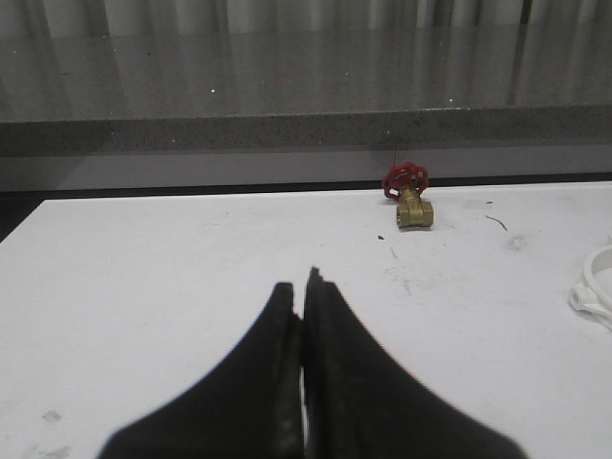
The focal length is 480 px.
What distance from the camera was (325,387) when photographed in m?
0.081

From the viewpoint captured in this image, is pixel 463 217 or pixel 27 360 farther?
pixel 463 217

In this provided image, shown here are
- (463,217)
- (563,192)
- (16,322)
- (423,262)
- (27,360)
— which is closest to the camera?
(27,360)

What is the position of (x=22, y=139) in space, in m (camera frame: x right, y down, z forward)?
(-0.319, -0.101, 0.540)

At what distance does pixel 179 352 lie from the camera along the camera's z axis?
34.9 cm

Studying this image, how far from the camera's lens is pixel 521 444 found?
0.279 meters

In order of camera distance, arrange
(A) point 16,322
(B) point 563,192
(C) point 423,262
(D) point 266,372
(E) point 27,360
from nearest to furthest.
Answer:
1. (D) point 266,372
2. (E) point 27,360
3. (A) point 16,322
4. (C) point 423,262
5. (B) point 563,192

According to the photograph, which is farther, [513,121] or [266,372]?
[513,121]

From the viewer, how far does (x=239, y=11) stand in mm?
1085

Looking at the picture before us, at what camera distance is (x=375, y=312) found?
1.250 ft

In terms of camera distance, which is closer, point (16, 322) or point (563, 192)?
point (16, 322)

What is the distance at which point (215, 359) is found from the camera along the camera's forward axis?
343mm

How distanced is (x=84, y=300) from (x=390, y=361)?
37.7 centimetres

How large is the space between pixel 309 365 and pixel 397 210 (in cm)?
40.4

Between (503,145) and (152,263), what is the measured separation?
40.4cm

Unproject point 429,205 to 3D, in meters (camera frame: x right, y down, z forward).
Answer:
(0.125, -0.025, 0.483)

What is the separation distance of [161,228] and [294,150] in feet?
0.567

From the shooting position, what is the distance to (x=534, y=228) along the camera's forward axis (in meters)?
0.485

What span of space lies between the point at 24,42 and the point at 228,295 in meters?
0.980

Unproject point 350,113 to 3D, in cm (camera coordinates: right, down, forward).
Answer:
(4.9, -12.9, 52.4)

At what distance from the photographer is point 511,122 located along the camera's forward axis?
0.529 meters

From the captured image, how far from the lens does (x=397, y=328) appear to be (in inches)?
14.33

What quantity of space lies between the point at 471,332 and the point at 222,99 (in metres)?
0.398
